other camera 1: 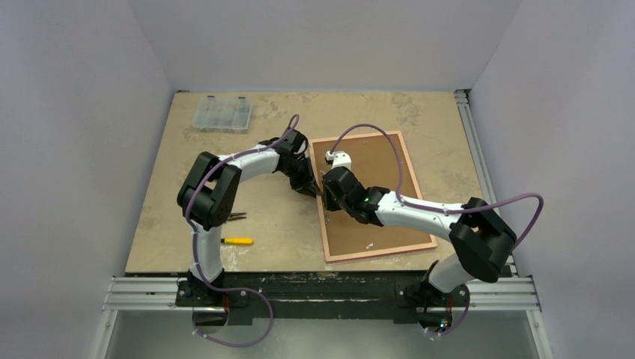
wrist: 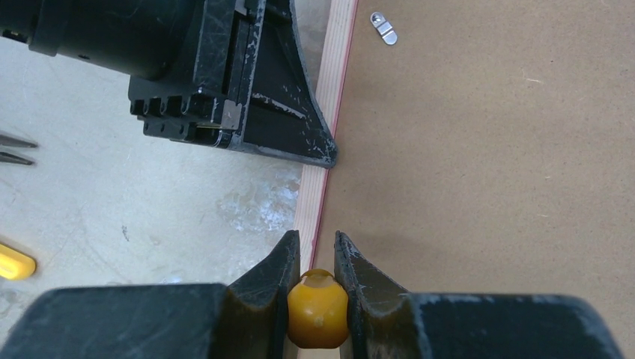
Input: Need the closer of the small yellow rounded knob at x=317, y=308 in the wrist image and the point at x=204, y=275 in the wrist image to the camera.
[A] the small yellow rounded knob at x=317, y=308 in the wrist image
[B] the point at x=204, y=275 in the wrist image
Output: A
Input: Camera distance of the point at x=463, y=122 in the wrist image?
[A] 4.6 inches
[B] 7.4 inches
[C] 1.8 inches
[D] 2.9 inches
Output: B
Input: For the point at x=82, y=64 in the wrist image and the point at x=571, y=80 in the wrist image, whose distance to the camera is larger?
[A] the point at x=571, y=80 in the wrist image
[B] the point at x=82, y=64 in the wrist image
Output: B
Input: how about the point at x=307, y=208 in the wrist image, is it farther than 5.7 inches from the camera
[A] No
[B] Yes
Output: B
